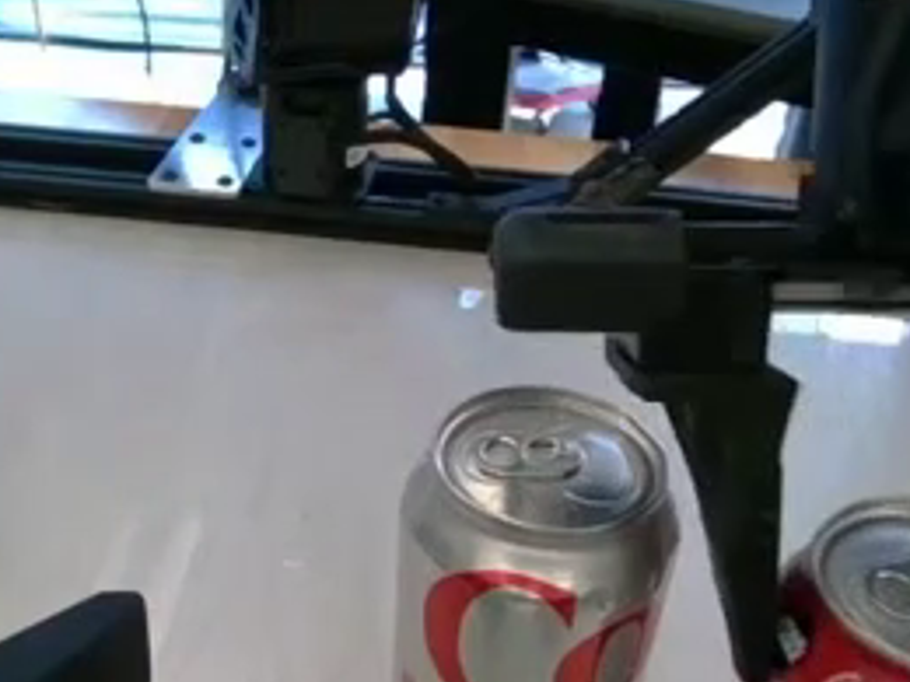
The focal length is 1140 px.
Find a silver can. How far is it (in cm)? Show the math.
Pixel: (533, 638)
Edges: (398, 622), (654, 634)
Span in pixels = sqrt((654 - 398)^2 + (634 - 622)^2) = 256 px
Physical span: about 5.9 cm
Depth = focal length * physical span / span in pixels = 1140 * 5.9 / 256 = 26.3 cm
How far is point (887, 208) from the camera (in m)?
0.20
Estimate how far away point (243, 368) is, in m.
0.50
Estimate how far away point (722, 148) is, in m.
0.74
